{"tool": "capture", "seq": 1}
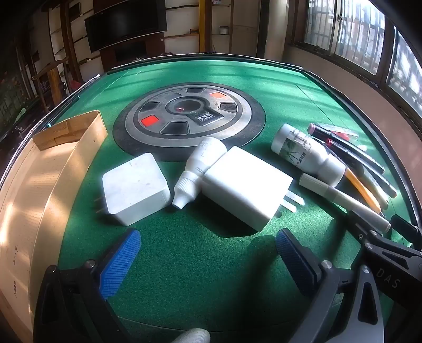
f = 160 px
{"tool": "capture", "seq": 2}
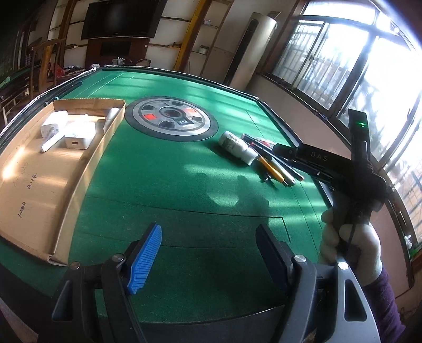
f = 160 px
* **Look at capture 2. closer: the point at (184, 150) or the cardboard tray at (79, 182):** the cardboard tray at (79, 182)
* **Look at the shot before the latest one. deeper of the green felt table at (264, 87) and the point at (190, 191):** the green felt table at (264, 87)
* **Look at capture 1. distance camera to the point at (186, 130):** 0.188 m
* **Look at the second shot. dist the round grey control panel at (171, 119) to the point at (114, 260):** 0.334 m
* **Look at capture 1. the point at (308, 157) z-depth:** 0.129 m
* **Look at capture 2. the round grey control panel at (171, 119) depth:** 0.344 m
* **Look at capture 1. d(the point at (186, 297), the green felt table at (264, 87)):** 0.373 m
